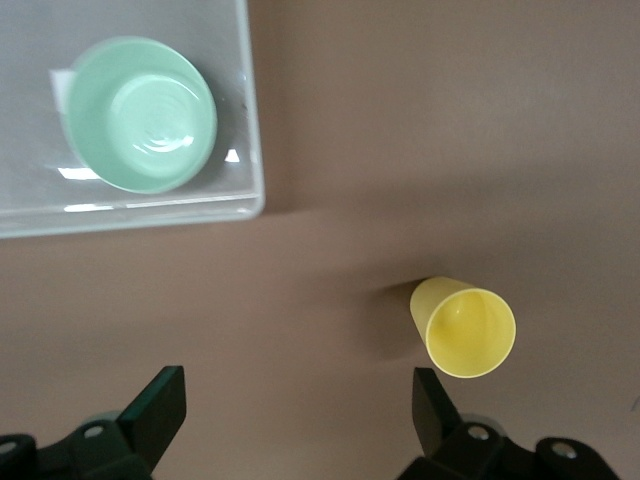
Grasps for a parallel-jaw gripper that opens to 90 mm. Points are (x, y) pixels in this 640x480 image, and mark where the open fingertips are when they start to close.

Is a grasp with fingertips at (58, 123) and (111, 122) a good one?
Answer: Yes

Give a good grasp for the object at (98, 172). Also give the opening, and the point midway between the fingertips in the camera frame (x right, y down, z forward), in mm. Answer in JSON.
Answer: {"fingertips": [[157, 80], [169, 40]], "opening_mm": 35, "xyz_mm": [-137, -158, 330]}

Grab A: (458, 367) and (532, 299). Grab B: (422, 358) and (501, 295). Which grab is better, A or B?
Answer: B

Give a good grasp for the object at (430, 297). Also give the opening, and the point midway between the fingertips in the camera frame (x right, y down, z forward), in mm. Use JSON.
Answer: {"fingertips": [[423, 359], [494, 286]], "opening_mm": 90, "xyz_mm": [120, 70, 341]}

